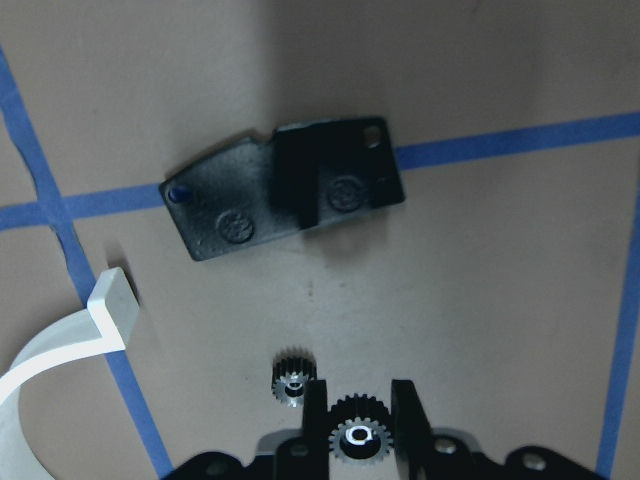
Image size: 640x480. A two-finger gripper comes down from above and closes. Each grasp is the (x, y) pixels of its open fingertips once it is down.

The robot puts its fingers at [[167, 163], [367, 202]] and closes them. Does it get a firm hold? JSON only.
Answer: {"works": false, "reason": "too_narrow"}

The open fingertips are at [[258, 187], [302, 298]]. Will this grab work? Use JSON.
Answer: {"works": false, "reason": "finger_hits_object"}

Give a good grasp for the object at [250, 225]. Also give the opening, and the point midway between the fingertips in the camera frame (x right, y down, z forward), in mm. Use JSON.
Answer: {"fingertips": [[253, 98], [305, 248]], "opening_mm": 62, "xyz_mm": [-16, -24, 178]}

